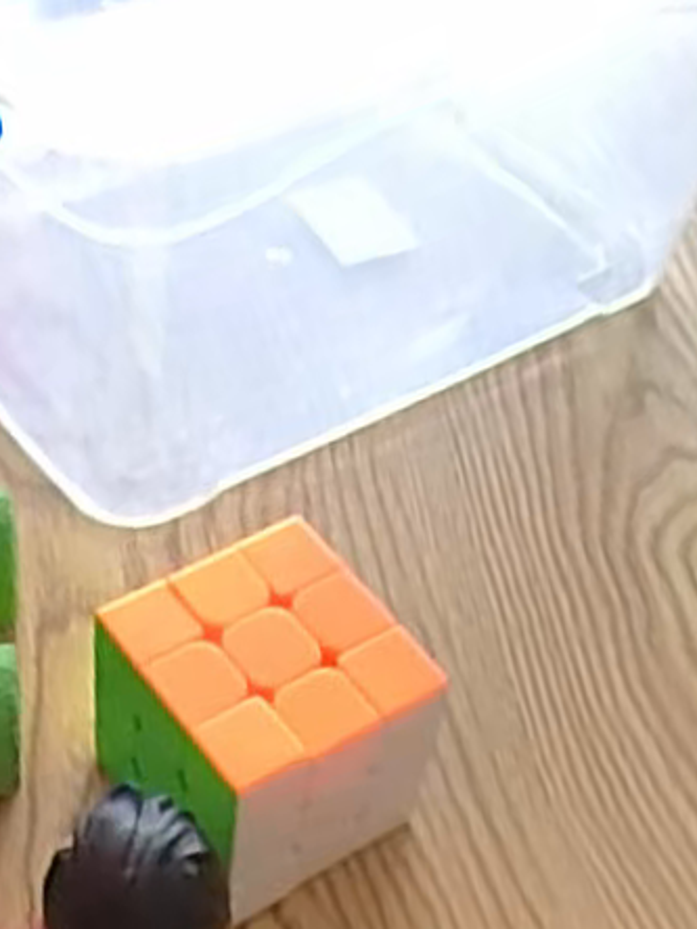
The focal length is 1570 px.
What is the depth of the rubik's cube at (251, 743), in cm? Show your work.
Endpoints: (147, 585), (372, 841)
Physical span ≈ 7.7 cm
Apparent span = √((372 − 147)² + (841 − 585)²) = 341 px
Depth = focal length × physical span ÷ apparent span = 1570 × 7.7 ÷ 341 = 35.5 cm
